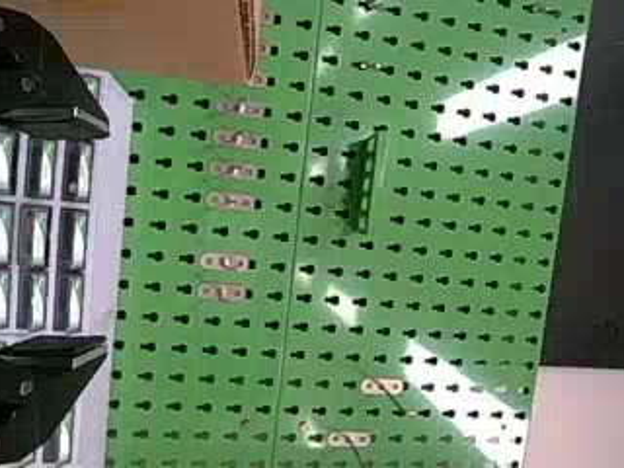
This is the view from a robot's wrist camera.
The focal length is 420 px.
From where this photo was taken, how far away is the green rack near <369, 184> (m)?

roughly 0.683 m

What's the distance between the green rack near <369, 184> and pixel <36, 301> (m)?

roughly 0.499 m

Answer this for the image: pixel <519, 229> closer to the camera than pixel <597, 176>?

yes

Which of pixel <238, 203> or pixel <65, 320> is the shorter distance from the camera?

pixel <65, 320>

the depth at pixel <78, 188> (m)?

roughly 0.507 m

Distance of pixel <36, 301> from the lens (m)?

roughly 0.505 m

